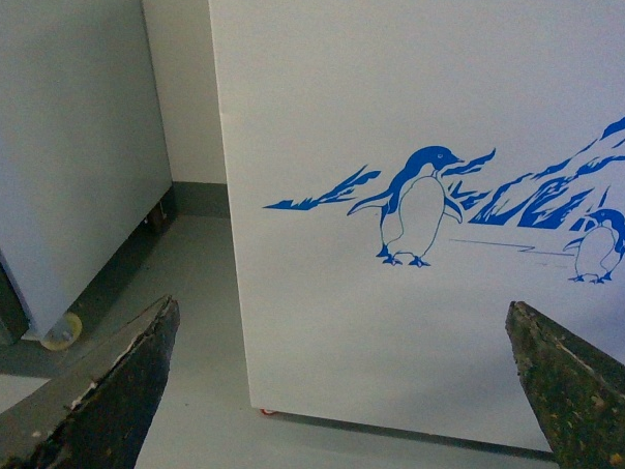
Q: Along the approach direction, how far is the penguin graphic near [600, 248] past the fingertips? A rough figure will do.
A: 9 in
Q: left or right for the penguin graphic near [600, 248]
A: Right
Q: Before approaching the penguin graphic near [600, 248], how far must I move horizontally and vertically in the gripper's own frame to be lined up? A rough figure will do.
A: Right: 10 in / down: 5 in
